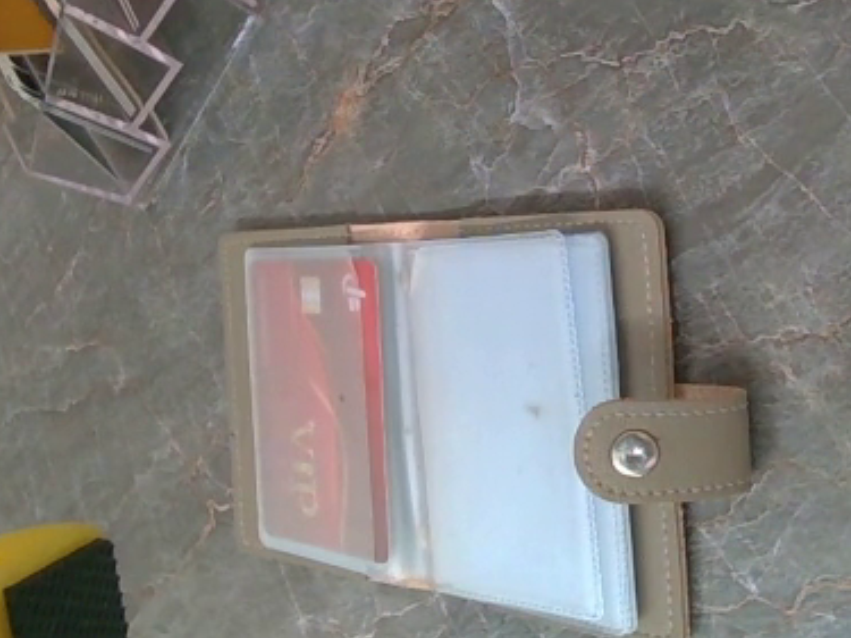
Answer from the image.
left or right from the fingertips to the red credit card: left
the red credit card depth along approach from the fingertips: 15cm
